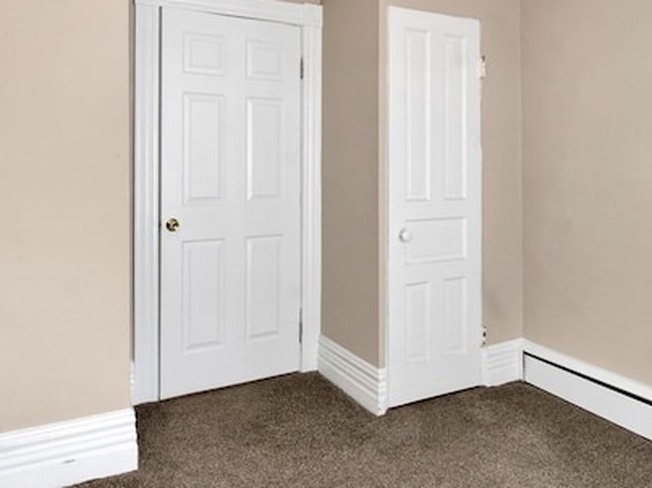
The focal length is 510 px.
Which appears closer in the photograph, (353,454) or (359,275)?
(353,454)

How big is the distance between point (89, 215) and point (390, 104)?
143 centimetres

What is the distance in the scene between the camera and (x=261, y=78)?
2659 mm

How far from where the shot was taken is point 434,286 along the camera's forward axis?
2.63 metres

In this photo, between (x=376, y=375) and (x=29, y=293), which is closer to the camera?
(x=29, y=293)

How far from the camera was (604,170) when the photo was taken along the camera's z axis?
2.46 metres

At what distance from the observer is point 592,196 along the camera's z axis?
2.52m

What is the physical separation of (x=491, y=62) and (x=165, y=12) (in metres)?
1.70

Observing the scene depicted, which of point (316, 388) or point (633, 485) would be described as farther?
point (316, 388)

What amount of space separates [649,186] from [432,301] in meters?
1.05

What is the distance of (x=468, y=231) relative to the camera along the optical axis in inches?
107

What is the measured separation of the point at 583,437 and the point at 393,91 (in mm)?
1718

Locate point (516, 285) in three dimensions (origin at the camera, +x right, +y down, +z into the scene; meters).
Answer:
(1.02, 0.22, 2.91)

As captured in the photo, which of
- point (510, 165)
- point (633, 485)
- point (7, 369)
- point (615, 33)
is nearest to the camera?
point (7, 369)

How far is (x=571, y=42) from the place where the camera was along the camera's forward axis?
8.34ft

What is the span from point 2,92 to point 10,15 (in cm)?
27

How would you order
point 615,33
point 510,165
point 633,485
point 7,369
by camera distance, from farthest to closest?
point 510,165, point 615,33, point 633,485, point 7,369

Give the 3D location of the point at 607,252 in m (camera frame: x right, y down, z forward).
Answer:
(1.28, 0.03, 2.49)

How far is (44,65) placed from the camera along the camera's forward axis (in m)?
1.63

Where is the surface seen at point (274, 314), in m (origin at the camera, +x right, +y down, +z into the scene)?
(-0.30, 0.39, 2.85)

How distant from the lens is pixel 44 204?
168 centimetres

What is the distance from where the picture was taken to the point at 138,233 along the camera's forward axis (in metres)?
2.42

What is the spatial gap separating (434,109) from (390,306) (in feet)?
3.26
